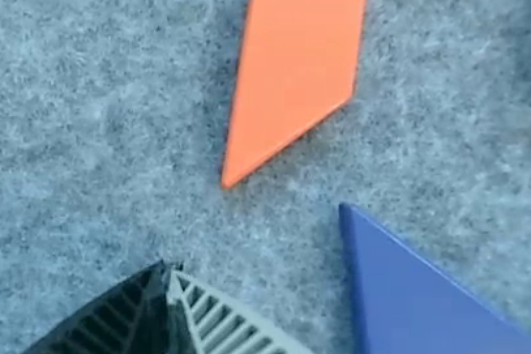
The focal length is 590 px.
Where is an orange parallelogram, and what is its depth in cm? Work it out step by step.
Location: (303, 28)
Opposite edges: (245, 30), (357, 47)
Apparent size = √((357 − 245)² + (47 − 30)²) = 113 px
Actual size ≈ 2.4 cm
Distance from the camera = focal length × actual size / apparent size = 590 × 2.4 / 113 = 12.5 cm
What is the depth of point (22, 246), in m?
0.132
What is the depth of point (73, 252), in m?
0.132
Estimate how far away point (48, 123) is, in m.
0.134
